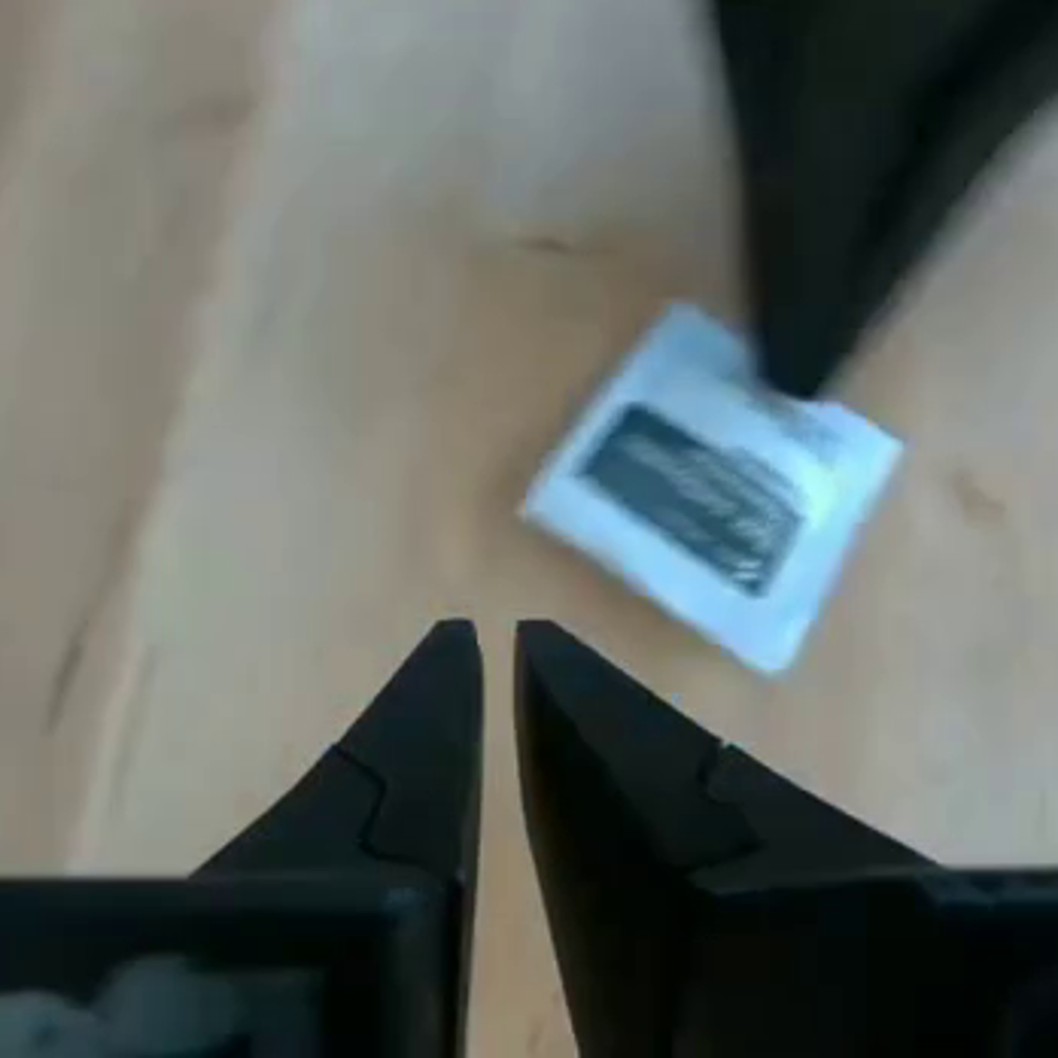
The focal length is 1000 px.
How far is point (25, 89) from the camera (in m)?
0.190
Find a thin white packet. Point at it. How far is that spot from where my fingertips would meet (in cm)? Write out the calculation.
Where the fingertips would meet: pixel (522, 677), depth ≈ 10.9 cm
Thin white packet: pixel (709, 484), depth ≈ 17.6 cm
Ahead = object depth − fingertip depth = 17.6 − 10.9 = 6.7 cm
Right of the fingertips ≈ 4.0 cm
Down from the fingertips ≈ -2.3 cm
Total distance = √(ahead² + right² + down²) = √(6.7² + 4.0² + (-2.3)²) = 8.1 cm
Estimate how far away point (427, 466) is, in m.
0.174
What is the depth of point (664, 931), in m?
0.064
